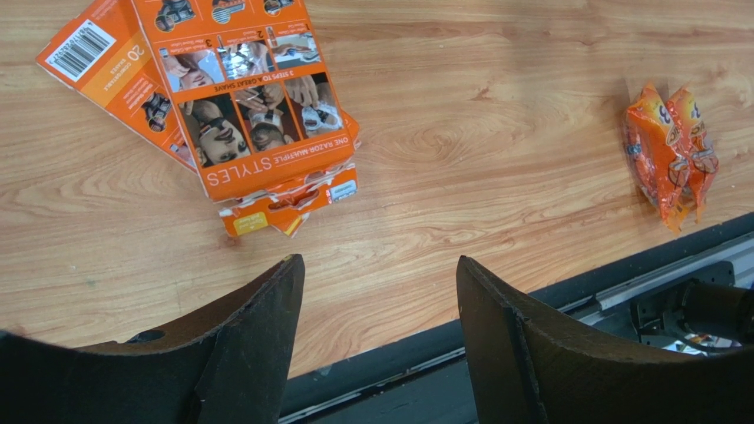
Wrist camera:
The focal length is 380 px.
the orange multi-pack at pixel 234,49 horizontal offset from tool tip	9.2 cm to the left
